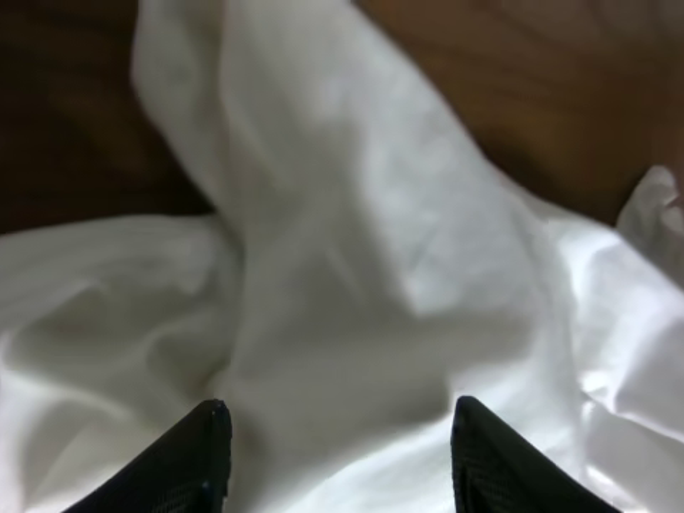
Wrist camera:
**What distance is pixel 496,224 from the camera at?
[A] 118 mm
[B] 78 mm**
[A]

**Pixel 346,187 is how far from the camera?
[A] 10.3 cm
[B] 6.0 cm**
[A]

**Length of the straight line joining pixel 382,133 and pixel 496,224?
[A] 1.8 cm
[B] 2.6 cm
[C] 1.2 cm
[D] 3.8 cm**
[D]

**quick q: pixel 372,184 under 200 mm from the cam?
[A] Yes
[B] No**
[A]

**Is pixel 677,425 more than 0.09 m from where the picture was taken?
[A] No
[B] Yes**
[B]

